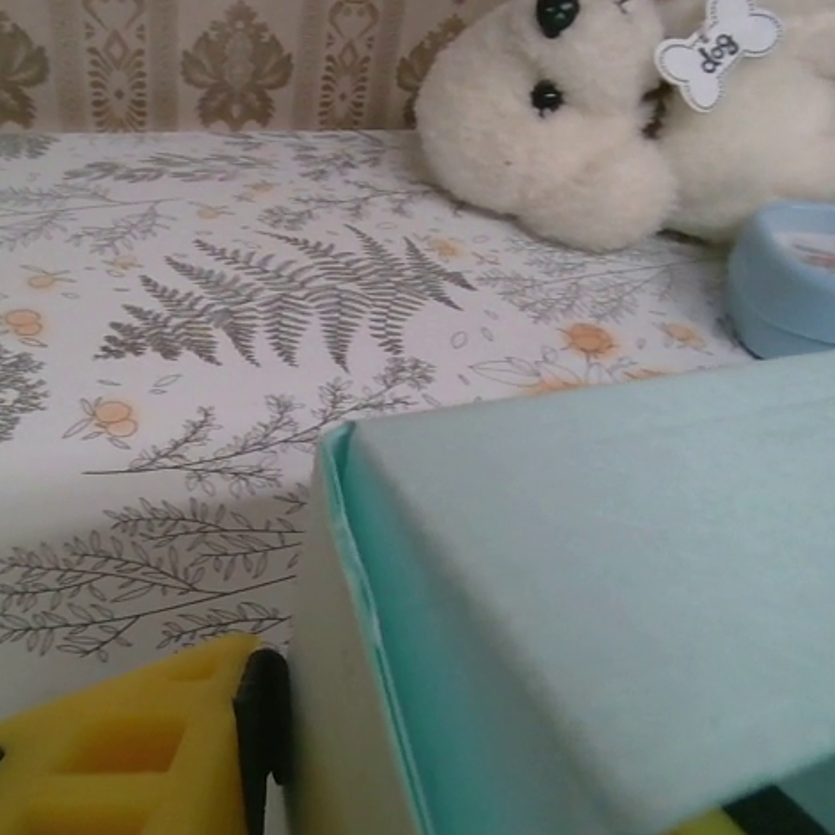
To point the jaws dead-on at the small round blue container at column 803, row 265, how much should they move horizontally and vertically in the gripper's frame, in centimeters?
17.8 centimetres to the right / 1.0 centimetres up
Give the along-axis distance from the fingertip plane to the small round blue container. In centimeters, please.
18.5 centimetres
